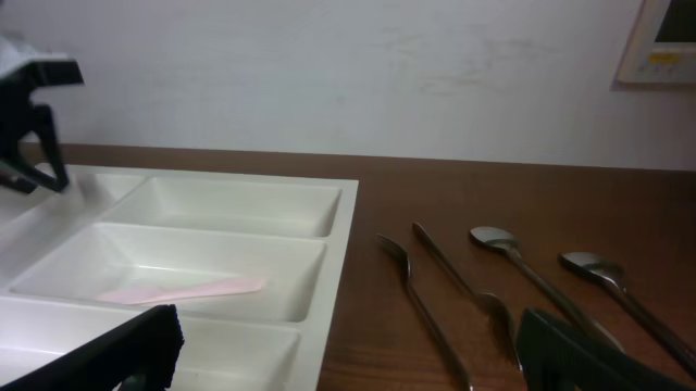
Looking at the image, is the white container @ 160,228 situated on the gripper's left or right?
left

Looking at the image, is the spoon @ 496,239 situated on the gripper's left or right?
right

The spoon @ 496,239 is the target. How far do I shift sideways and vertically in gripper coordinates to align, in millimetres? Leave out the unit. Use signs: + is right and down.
[171, 143]

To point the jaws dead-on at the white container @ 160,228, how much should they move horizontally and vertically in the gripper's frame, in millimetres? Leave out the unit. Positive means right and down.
[-184, 104]

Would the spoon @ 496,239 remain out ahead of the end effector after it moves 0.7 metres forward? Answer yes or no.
No.

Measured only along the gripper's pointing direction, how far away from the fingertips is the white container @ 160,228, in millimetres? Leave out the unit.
229

